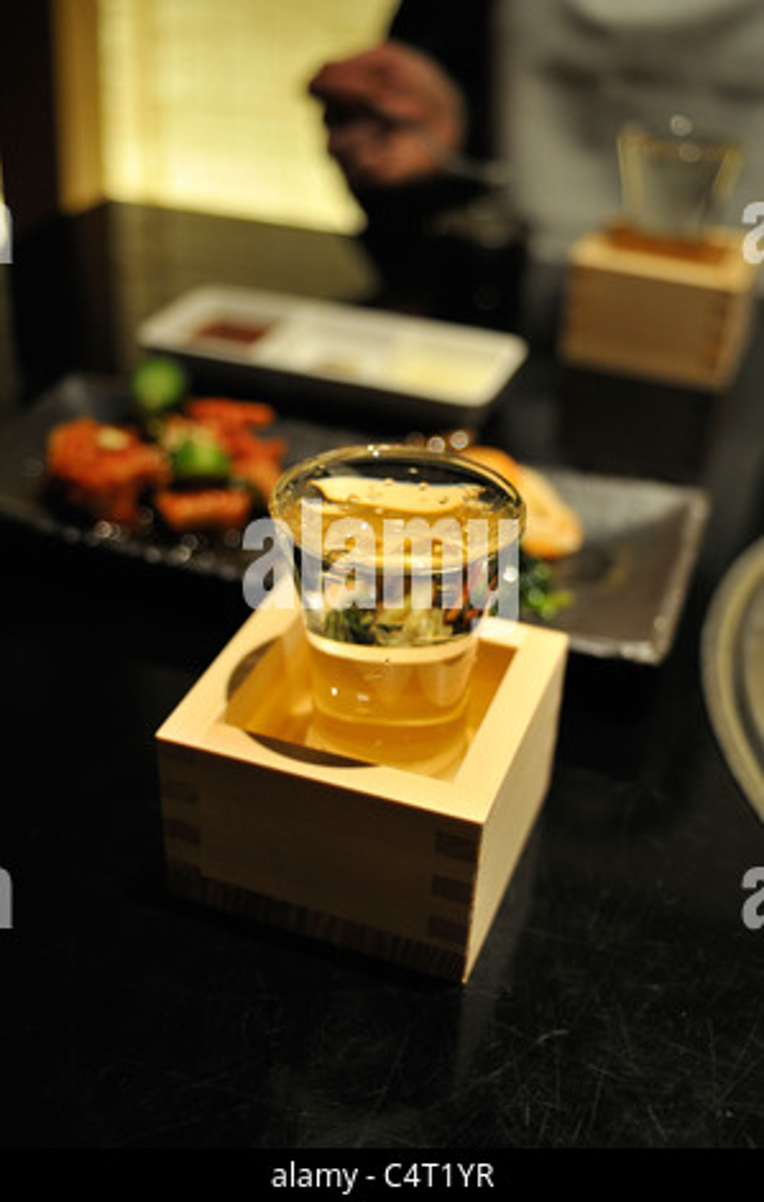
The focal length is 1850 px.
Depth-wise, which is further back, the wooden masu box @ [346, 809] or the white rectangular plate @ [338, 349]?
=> The white rectangular plate
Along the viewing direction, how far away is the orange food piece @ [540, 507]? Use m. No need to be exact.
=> 0.66m
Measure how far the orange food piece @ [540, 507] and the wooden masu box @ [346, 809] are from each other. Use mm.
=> 219mm
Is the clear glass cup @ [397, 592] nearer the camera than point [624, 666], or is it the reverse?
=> The clear glass cup @ [397, 592]
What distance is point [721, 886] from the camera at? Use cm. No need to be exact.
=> 52cm
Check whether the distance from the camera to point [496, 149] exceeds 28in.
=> Yes
